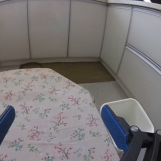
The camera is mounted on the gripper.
Measured from the camera, the point at (81, 152) is 10.6in away.
As far as I can tell, the floral tablecloth at (33, 102) is 15.2in from the camera.
The direct distance between the point at (63, 34) and the floral tablecloth at (33, 102) works out to 31.9in.
In the depth comparison of the point at (17, 146) and the point at (63, 34), the closer one is the point at (17, 146).
From the viewpoint, the point at (62, 32) is farther than the point at (63, 112) by approximately 23.0in.
